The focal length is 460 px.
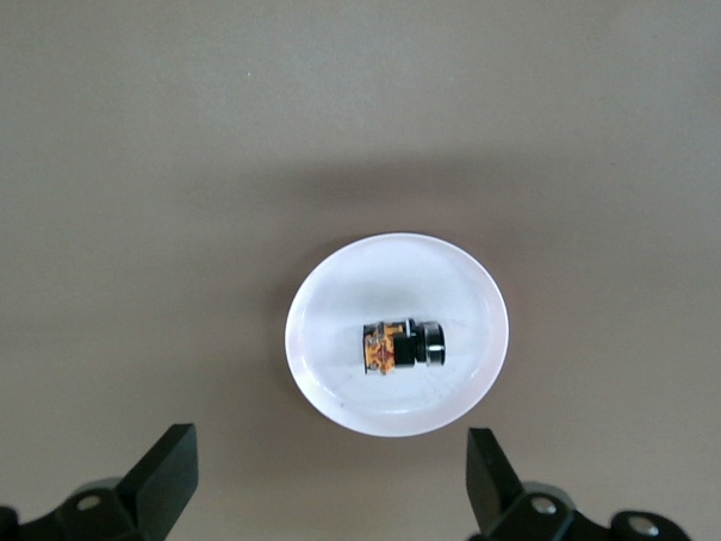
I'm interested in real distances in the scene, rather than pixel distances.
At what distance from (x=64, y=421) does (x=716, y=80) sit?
1.999 feet

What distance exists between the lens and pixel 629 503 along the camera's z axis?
462 millimetres

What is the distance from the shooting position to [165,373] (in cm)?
40.4

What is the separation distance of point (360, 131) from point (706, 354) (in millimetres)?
370

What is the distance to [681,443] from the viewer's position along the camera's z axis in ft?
1.449

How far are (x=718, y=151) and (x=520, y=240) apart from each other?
0.552 ft

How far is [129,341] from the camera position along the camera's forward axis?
1.292 feet

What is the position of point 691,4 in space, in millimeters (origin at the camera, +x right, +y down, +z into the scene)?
(238, -192, 327)

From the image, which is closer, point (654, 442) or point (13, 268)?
point (13, 268)

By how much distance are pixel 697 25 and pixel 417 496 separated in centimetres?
46.0

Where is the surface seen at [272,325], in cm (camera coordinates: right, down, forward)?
(-7.5, 4.7, 39.4)

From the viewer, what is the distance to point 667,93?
345mm

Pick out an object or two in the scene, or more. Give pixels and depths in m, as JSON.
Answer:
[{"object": "plate", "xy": [340, 293], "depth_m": 0.385}]

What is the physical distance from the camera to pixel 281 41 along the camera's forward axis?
327 mm

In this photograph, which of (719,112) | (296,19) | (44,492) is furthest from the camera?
(44,492)

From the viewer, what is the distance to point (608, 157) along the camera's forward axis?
0.359 meters

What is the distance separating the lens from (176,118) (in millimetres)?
341

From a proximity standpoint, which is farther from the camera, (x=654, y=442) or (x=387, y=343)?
(x=654, y=442)
